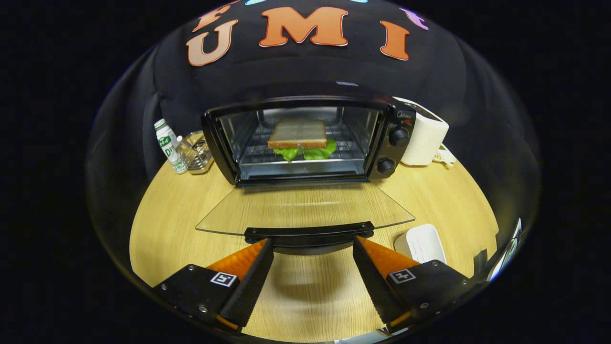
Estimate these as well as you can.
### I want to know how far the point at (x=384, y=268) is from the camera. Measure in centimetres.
Somewhere near 8.1 centimetres.

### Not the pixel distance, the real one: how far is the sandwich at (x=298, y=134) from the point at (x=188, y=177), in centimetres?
About 33.2 centimetres, straight-line.

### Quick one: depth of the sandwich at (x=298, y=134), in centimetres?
It's roughly 26.7 centimetres from the lens.

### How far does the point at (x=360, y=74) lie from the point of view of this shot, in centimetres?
Roughly 48.4 centimetres from the viewpoint.

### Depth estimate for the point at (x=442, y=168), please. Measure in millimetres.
Somewhere near 361 millimetres.

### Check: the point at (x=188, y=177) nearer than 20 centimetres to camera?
no

